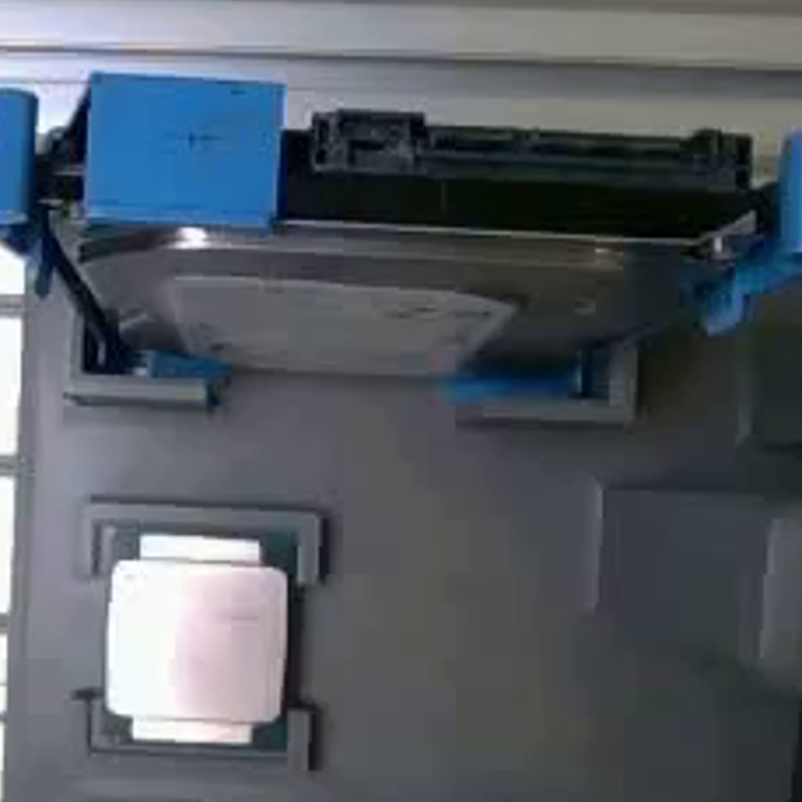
In reality, the square silver processor is 0.04m wide.
